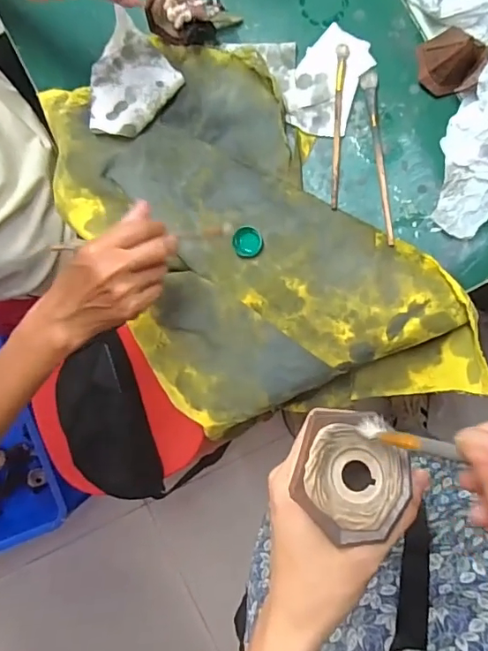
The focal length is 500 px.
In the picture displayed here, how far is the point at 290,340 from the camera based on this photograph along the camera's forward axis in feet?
1.721

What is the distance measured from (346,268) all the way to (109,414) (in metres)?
0.428

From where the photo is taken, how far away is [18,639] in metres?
1.360

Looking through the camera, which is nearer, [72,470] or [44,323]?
[44,323]

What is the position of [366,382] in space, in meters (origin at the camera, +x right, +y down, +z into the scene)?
(0.144, 0.066, 0.581)

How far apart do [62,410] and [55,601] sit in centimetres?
84.3

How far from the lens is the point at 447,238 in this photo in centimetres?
50.4

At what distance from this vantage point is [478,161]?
1.564 ft

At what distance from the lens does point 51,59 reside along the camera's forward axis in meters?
0.570

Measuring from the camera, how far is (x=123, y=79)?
52.7 cm

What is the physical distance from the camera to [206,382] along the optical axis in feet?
1.788

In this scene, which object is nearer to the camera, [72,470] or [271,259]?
[271,259]

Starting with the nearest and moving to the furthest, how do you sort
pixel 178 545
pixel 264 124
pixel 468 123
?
pixel 468 123 < pixel 264 124 < pixel 178 545

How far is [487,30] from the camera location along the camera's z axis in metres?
0.482

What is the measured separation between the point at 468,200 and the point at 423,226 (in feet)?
0.162

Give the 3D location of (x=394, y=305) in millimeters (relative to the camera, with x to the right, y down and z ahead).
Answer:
(157, -22, 516)

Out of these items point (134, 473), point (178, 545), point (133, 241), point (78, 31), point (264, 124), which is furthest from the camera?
point (178, 545)

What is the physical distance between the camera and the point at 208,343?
1.761 ft

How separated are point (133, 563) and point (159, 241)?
3.827ft

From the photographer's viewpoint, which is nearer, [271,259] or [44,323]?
[44,323]

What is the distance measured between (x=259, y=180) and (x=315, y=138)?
74mm

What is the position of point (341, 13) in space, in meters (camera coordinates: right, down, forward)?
(0.103, -0.329, 0.509)

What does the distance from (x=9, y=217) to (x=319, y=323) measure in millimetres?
400
